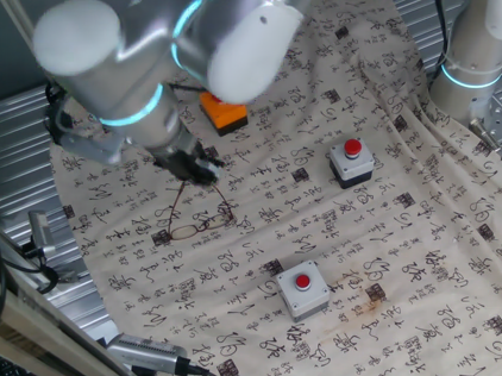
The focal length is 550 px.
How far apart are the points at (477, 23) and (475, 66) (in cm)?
9.5
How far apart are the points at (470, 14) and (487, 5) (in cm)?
5.9
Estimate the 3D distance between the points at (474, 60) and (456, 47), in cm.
4.1
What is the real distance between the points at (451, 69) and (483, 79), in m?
0.06
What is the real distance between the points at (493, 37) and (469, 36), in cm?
4.3
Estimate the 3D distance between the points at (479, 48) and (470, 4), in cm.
8.3
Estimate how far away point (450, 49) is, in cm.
104.4
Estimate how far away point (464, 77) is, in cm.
106.2
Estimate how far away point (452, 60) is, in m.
1.05
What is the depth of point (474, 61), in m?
1.02
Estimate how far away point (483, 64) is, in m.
1.02
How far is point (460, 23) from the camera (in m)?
0.99
